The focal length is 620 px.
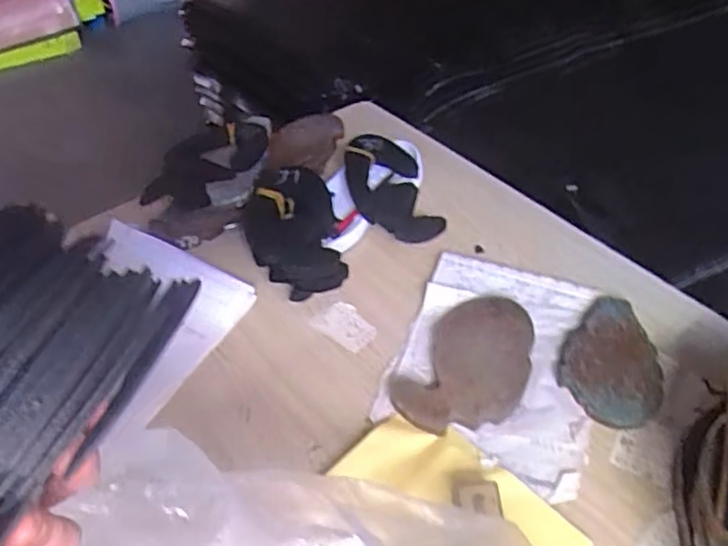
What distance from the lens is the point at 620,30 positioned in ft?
3.87

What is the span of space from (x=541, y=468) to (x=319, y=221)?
0.35m

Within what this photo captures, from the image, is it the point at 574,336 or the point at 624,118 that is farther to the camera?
the point at 624,118

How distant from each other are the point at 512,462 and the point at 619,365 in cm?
15.6

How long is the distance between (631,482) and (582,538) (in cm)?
8.1

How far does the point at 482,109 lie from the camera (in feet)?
3.66

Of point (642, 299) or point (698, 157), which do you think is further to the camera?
point (698, 157)

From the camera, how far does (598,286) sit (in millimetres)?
718

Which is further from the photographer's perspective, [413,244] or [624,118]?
[624,118]

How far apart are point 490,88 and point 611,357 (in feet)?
2.18

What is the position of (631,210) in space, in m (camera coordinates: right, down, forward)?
(0.374, -0.088, 0.873)

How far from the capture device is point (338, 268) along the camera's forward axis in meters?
0.71

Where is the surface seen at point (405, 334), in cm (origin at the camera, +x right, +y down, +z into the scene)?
(4.5, 6.6, 67.5)

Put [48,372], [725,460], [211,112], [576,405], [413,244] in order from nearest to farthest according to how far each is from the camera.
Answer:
[48,372] < [725,460] < [576,405] < [413,244] < [211,112]

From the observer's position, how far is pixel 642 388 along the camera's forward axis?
1.979ft

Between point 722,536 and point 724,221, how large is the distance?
1.689ft

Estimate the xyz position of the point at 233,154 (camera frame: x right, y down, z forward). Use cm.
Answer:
(-16.9, -15.4, 81.0)

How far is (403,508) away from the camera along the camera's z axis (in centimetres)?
37.3

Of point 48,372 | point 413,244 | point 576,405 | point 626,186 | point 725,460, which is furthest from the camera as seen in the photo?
point 626,186

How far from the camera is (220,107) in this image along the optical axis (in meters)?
1.54

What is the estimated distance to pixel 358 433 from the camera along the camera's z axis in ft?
1.96

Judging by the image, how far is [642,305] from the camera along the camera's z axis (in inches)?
27.95

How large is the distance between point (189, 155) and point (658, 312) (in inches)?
23.83
